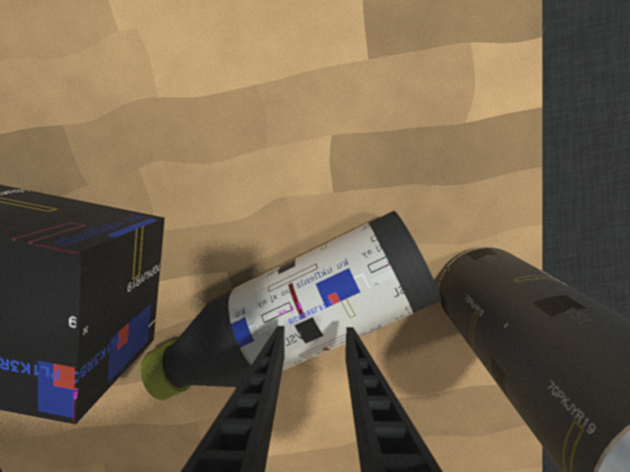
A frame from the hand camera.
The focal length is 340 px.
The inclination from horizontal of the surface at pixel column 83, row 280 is 88 degrees.
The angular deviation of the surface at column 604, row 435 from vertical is 0 degrees.
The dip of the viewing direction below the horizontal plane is 76 degrees.
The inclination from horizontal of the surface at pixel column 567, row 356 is 90 degrees.
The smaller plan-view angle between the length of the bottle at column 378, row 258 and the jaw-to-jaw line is 28 degrees.
